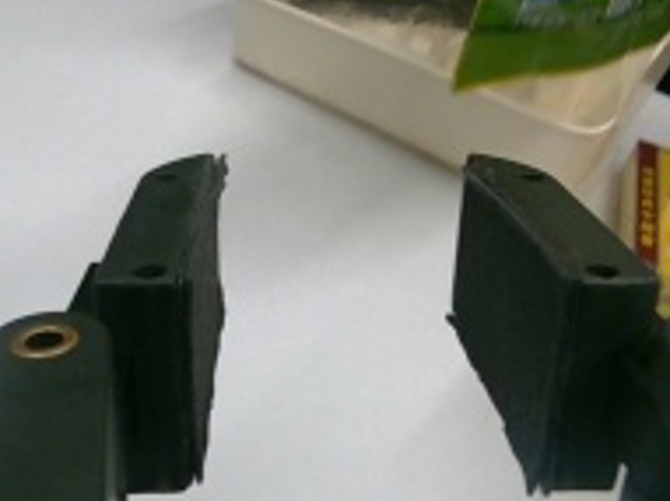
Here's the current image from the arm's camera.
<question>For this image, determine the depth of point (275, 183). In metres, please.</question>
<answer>about 0.366 metres</answer>
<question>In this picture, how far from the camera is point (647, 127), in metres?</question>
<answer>about 0.502 metres</answer>
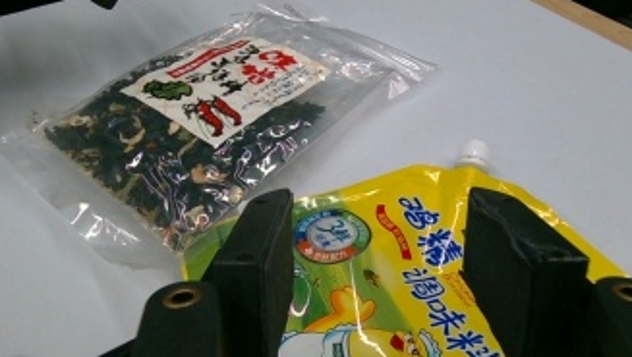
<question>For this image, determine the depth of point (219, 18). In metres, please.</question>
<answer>about 0.422 metres</answer>
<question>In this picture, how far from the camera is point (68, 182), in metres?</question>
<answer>about 0.290 metres</answer>
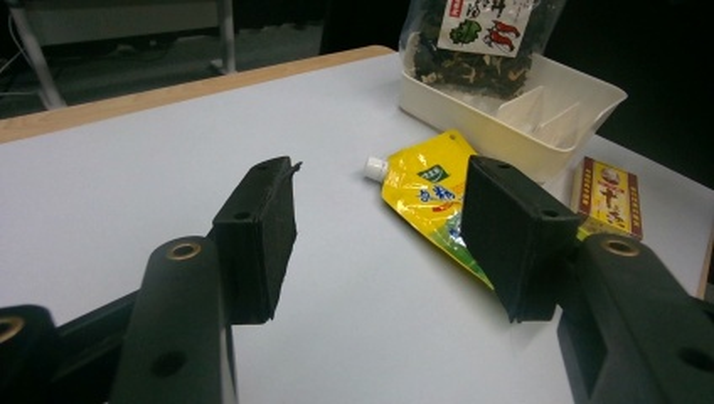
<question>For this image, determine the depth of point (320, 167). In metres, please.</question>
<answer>about 0.368 metres</answer>
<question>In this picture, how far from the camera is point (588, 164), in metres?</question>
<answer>about 0.420 metres</answer>
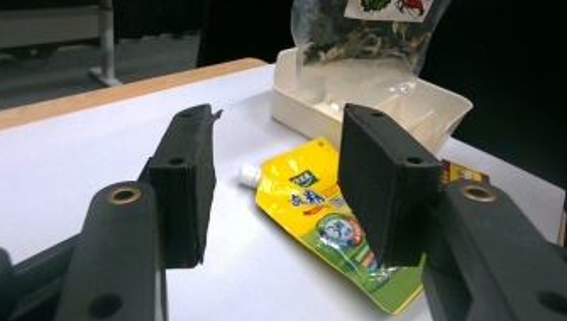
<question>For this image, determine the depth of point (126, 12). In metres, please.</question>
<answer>about 2.149 metres</answer>
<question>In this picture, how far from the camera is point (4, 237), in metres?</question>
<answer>about 0.265 metres</answer>
